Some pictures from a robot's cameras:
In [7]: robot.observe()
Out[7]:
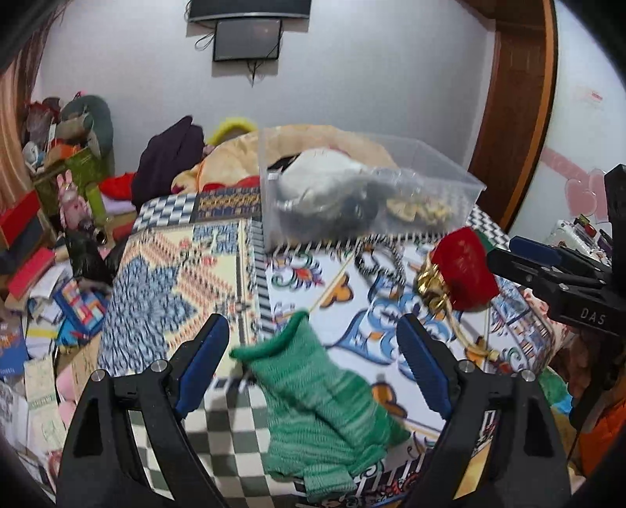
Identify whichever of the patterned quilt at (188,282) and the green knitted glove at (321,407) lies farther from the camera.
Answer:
the patterned quilt
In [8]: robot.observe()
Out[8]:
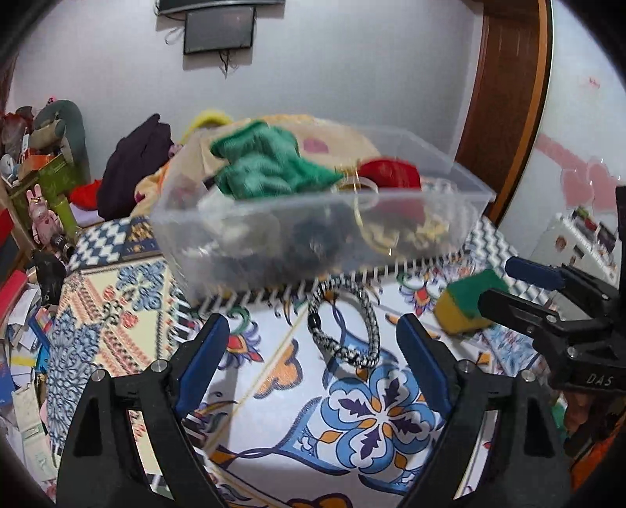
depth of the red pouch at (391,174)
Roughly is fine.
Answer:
8 inches
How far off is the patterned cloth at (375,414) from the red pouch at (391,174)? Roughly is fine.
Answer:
7 inches
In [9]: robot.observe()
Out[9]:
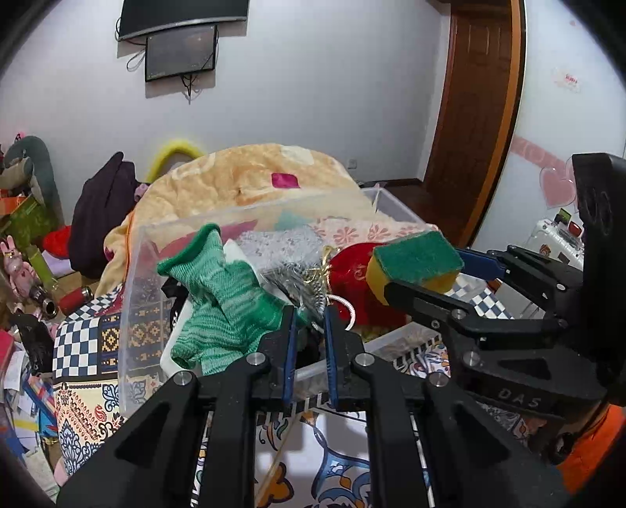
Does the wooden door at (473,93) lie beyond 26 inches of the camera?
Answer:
yes
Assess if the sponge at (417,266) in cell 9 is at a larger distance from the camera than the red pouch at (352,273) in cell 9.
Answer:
no
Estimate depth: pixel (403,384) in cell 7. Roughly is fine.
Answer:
5 inches
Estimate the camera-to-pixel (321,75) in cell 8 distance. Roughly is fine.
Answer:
48 inches
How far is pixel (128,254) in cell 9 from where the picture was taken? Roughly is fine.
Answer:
17 inches
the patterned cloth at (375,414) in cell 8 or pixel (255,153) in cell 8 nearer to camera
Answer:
the patterned cloth at (375,414) in cell 8
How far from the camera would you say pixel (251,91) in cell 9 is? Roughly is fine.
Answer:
45 inches
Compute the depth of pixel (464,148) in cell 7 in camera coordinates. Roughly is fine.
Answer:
74 inches
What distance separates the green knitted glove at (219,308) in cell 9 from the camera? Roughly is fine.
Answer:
5 inches
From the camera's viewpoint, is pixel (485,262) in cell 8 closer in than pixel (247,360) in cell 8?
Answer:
no
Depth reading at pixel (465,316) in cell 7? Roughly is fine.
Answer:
7 inches
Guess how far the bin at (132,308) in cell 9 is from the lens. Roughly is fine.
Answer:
5 inches
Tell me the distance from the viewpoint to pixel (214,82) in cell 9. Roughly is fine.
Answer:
40 inches
